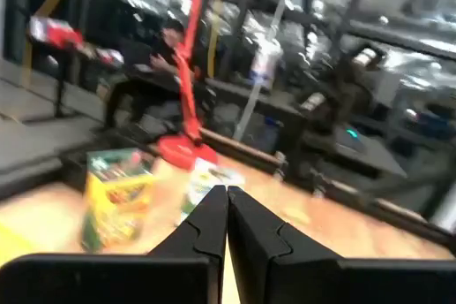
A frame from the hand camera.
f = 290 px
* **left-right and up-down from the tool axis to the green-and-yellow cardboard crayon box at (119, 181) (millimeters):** left: 97, down: 86
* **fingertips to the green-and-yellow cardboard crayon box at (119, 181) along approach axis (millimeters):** 186
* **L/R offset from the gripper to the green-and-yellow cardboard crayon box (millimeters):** left: 97
